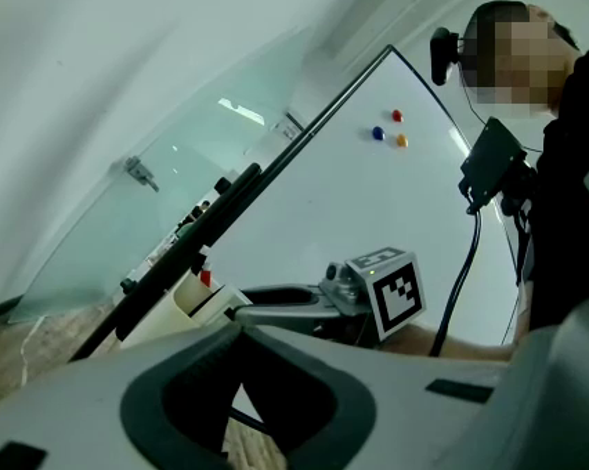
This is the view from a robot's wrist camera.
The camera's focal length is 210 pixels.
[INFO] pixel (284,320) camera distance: 183 mm
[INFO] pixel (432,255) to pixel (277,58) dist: 1326 mm
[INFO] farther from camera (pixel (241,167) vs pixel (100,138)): Pixel (241,167)
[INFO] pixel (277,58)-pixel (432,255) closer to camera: Pixel (432,255)
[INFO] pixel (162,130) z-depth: 680 mm
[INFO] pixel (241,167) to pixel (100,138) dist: 1537 mm
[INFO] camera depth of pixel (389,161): 403 mm
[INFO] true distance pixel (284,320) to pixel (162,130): 883 mm
